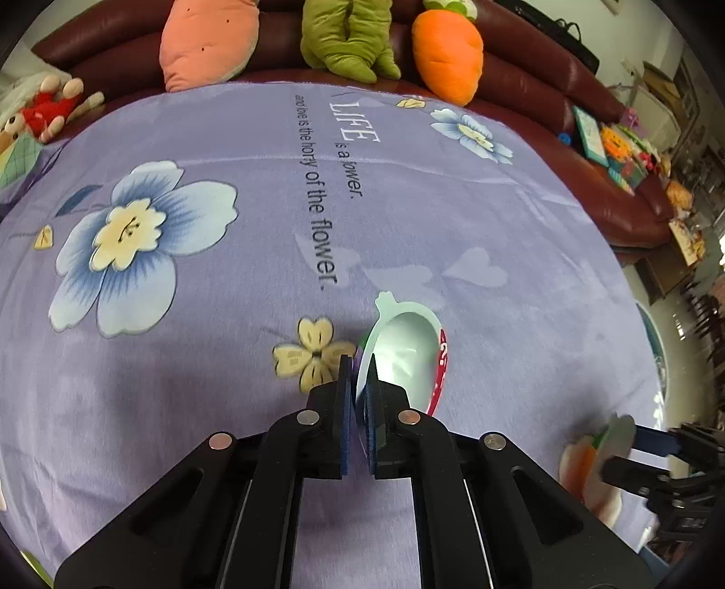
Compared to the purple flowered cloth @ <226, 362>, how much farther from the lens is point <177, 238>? around 2.9 centimeters
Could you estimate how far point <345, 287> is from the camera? around 15.6 centimeters
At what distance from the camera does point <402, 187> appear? around 21.3 centimeters
